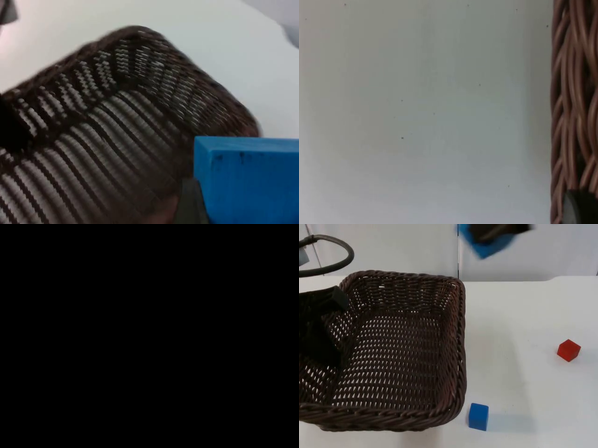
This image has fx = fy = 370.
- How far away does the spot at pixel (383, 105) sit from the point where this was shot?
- Estimated at 24.9 centimeters.
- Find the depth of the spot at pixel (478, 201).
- 28.6 centimeters from the camera.
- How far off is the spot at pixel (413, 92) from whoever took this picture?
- 25.4 centimeters, roughly.
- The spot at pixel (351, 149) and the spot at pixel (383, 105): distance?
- It's about 3.5 centimeters.
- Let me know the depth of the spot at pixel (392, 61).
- Somewhere near 24.6 centimeters.
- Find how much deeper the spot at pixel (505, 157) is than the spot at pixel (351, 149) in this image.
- Something like 4.2 centimeters.
